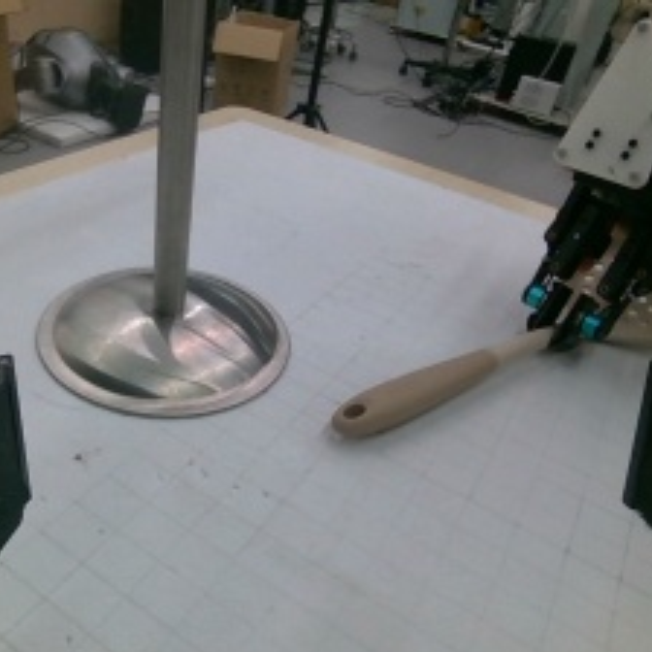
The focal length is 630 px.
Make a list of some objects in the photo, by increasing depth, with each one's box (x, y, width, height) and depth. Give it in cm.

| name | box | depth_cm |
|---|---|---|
| metal ladle | [38, 0, 253, 416] | 37.0 |
| cardboard box | [212, 12, 88, 104] | 252.2 |

